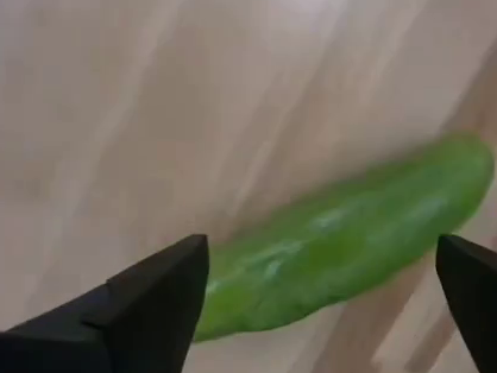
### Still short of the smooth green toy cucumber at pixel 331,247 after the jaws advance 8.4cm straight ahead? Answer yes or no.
no

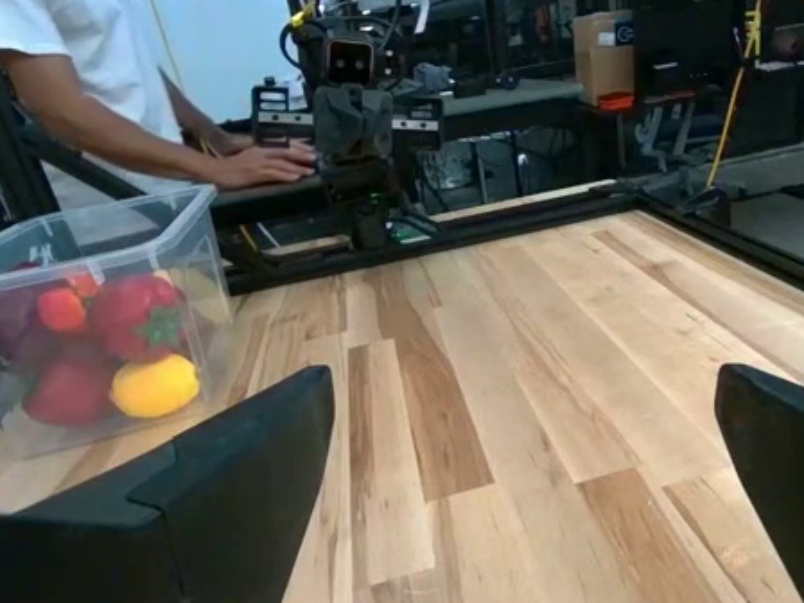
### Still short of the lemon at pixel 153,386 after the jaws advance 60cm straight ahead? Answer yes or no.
no

